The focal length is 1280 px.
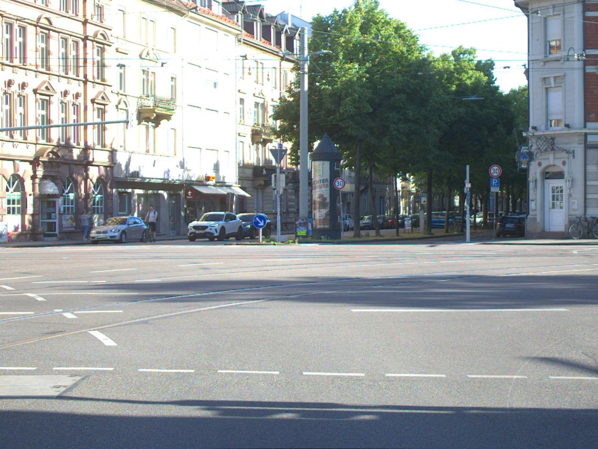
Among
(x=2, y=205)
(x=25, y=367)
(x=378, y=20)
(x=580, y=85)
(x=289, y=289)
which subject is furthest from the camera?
(x=378, y=20)

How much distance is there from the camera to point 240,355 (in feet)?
40.0

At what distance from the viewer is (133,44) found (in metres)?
77.8

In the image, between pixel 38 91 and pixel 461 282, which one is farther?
pixel 38 91

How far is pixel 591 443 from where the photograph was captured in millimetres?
8109

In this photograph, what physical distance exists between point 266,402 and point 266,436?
1.25 metres

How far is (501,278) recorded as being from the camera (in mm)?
23469

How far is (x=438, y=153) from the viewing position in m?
74.6

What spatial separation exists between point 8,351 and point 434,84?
5840cm

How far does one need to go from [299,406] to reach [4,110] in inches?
2230

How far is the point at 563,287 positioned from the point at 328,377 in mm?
11548

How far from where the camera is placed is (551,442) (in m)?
8.13

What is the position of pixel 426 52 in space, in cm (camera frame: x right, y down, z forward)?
(693, -928, 6966)

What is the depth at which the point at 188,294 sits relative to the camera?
19.6 meters

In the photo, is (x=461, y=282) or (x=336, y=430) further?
(x=461, y=282)

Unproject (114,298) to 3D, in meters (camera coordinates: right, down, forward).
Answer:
(-2.69, 1.07, 18.74)

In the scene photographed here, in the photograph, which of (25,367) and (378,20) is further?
(378,20)

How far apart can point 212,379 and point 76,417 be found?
209 cm

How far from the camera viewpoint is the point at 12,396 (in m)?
9.40

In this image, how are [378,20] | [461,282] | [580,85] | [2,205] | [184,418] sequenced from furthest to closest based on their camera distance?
[378,20], [2,205], [580,85], [461,282], [184,418]

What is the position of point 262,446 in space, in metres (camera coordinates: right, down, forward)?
(-0.22, 1.36, 7.91)

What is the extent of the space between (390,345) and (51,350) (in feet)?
11.2

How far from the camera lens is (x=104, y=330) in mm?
14392
